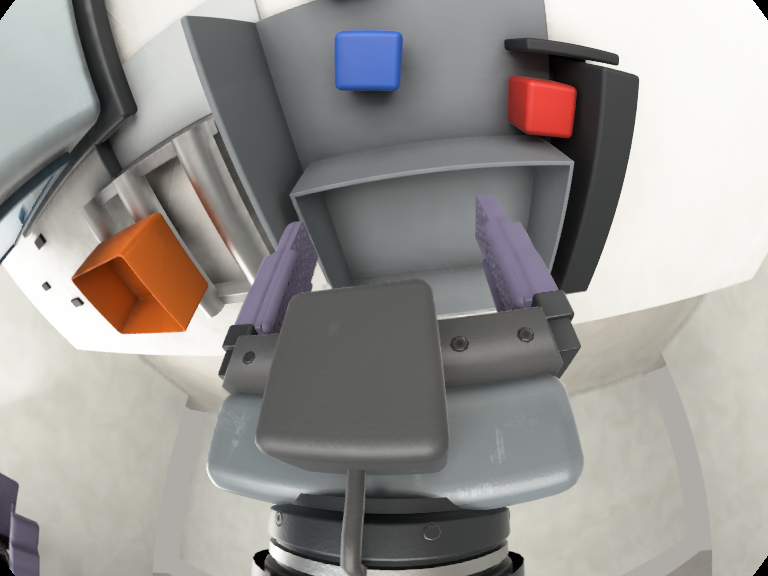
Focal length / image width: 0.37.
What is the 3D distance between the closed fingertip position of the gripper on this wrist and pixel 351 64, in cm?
13.8

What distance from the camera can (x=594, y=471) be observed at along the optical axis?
2.141 meters

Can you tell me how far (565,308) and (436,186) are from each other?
0.234 m

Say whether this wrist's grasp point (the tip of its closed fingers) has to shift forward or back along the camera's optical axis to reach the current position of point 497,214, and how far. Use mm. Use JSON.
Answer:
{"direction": "back", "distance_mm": 33}

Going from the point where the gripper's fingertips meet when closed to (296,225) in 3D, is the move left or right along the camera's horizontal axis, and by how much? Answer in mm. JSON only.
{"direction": "left", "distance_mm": 52}

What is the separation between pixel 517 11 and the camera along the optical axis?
0.487ft

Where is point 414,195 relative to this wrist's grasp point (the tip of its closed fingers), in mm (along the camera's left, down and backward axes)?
(-29, -65, -136)

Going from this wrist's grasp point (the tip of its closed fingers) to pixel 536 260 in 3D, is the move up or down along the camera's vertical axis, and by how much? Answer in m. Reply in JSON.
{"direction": "down", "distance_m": 0.024}

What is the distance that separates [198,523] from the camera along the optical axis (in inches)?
92.00

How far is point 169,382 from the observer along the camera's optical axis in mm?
2881

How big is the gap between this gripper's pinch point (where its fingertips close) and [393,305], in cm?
10.9

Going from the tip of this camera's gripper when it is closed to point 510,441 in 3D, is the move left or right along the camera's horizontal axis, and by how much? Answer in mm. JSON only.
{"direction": "right", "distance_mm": 22}

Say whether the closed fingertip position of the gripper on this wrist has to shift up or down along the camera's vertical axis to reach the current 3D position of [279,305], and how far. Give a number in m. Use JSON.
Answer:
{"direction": "down", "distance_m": 0.041}

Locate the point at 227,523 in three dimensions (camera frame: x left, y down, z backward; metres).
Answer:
(2.063, 3.104, -2.383)

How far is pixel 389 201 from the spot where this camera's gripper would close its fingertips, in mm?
154

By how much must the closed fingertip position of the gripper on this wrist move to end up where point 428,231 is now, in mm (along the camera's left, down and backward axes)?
(-48, -32, -169)

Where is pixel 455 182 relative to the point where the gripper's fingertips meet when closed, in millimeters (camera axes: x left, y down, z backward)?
(-71, -77, -122)

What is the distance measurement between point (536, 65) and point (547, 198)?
14.0 cm

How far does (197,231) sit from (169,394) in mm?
3901

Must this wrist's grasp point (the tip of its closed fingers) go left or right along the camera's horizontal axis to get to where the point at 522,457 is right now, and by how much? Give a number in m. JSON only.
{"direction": "right", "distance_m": 0.024}
